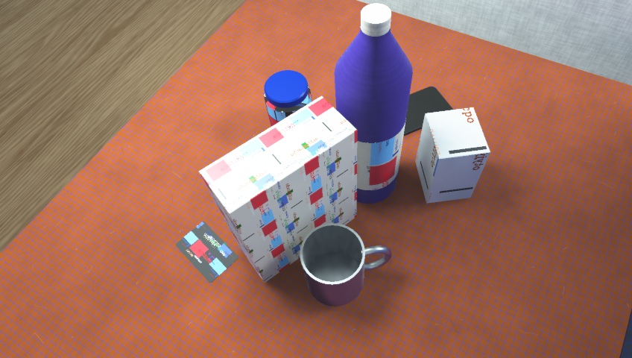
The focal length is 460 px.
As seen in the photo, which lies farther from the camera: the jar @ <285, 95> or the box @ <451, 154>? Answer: the jar
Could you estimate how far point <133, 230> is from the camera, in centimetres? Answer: 69.5 centimeters
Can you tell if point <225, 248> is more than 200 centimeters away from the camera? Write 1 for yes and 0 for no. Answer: 0
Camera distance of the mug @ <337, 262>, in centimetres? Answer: 64.0 centimeters
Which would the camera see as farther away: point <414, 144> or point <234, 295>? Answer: point <414, 144>
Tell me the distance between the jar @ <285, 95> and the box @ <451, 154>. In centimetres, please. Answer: 25.9 centimeters
